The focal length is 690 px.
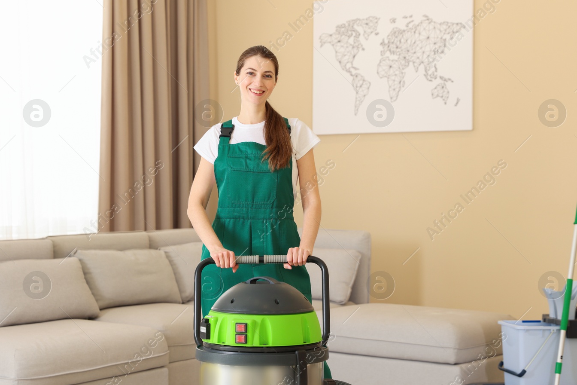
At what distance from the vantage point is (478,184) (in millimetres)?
4376

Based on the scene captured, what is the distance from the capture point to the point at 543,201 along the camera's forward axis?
4204mm

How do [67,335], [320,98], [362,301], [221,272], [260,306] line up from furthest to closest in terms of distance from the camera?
[320,98] > [362,301] > [67,335] > [221,272] > [260,306]

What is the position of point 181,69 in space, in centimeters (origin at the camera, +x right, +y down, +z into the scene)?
(-77, -88, 495)

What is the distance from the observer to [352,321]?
11.6 feet

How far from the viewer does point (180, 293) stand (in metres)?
3.90

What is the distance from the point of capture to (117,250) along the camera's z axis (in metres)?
3.81

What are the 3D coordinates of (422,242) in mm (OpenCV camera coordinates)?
(885, 331, 4559)

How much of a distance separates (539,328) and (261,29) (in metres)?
3.08

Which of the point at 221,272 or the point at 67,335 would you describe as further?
the point at 67,335

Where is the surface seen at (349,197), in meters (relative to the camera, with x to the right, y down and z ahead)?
(0.42, 0.03, 4.82)

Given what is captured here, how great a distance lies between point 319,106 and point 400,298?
4.77 feet

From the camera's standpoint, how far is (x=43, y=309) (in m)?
3.12

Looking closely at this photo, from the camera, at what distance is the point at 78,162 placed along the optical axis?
14.0ft

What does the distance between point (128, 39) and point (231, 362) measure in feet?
12.0

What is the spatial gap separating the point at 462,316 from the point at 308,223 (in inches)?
74.4

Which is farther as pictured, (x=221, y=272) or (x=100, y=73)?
(x=100, y=73)

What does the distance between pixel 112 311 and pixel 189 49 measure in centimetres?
230

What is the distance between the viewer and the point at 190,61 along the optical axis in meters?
5.07

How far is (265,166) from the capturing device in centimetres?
178

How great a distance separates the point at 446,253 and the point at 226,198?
2993mm

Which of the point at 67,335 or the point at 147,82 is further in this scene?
the point at 147,82

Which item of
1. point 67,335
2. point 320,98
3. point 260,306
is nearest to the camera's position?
point 260,306
